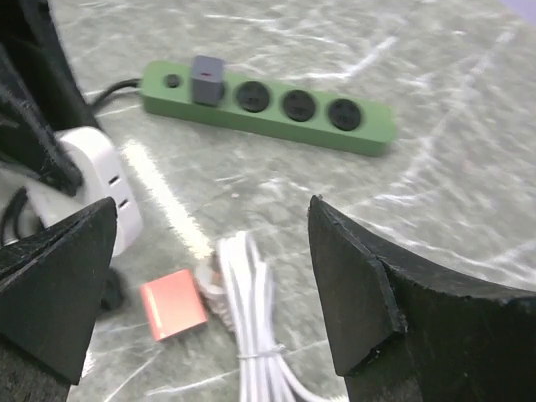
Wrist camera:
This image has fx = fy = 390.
Prompt: Let's figure out how wide the green power strip located at (272, 109) is. Answer in centimetres. A rough figure will do.
Response: 5 cm

Prompt: Give me the range from the camera to the green power strip located at (272, 109). Answer in centimetres. A rough figure will do.
Response: 38 cm

Prompt: How far away does the white adapter located at (90, 149) sit from the point where this was shot? Answer in centimetres. A rough figure will do.
Response: 18 cm

Prompt: What's the span of the green power strip located at (272, 109) along its longest direction? Answer in centimetres. A rough figure will do.
Response: 25 cm

Prompt: Please estimate how far the white adapter located at (90, 149) lies from the green power strip located at (272, 109). Answer in centimetres. A rough figure will do.
Response: 23 cm

